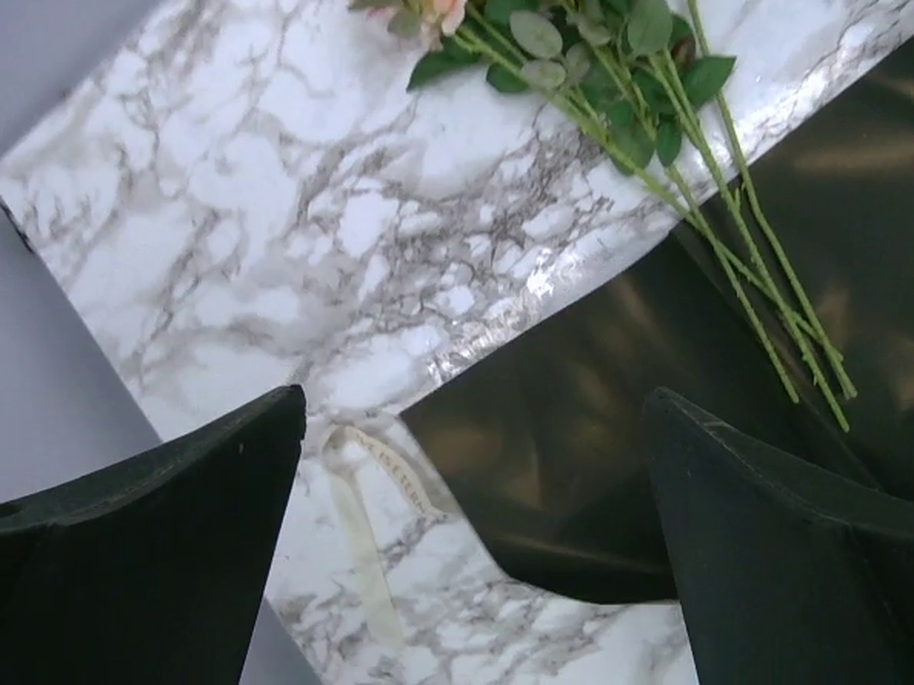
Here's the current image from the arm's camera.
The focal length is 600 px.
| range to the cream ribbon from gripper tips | 0.414 metres |
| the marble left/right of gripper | left |
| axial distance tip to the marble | 0.304 metres |
